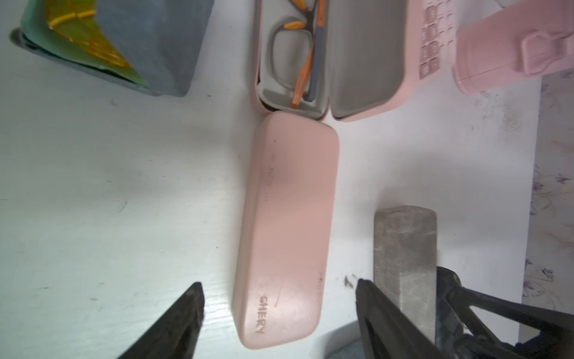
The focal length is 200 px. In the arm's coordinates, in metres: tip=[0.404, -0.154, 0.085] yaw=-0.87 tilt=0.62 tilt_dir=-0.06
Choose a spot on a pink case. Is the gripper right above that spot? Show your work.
Pink case: at (288, 230)
Where the gripper would land: (253, 252)
Gap right in the picture ≈ 0.027 m
Gap up in the picture ≈ 0.011 m
Picture right, in the arm's axes = (cos(yaw), sin(yaw)) = (cos(-0.87), sin(-0.87)) = (0.645, -0.764)
Picture up, in the arm's axes = (-sin(yaw), cos(yaw)) = (0.764, 0.645)
Move = gap right × picture right + gap up × picture up = 0.027 × (0.645, -0.764) + 0.011 × (0.764, 0.645) = (0.026, -0.014) m
Target = tip + move = (0.404, -0.154) + (0.026, -0.014) = (0.430, -0.168) m
Length of the move = √(0.026² + (-0.014)²) = 0.030 m
Lined up (within 0.02 m)? 0.030 ≥ 0.02, so no
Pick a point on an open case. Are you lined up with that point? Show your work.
Open case: at (366, 56)
Where the gripper would land: (253, 252)
Gap right in the picture ≈ 0.083 m
Gap up in the picture ≈ 0.134 m
Picture right, in the arm's axes = (cos(yaw), sin(yaw)) = (cos(-0.87), sin(-0.87)) = (0.645, -0.764)
Picture up, in the arm's axes = (-sin(yaw), cos(yaw)) = (0.764, 0.645)
Move = gap right × picture right + gap up × picture up = 0.083 × (0.645, -0.764) + 0.134 × (0.764, 0.645) = (0.156, 0.023) m
Target = tip + move = (0.404, -0.154) + (0.156, 0.023) = (0.560, -0.131) m
Length of the move = √(0.156² + 0.023²) = 0.158 m
Lined up (within 0.02 m)? 0.158 ≥ 0.02, so no
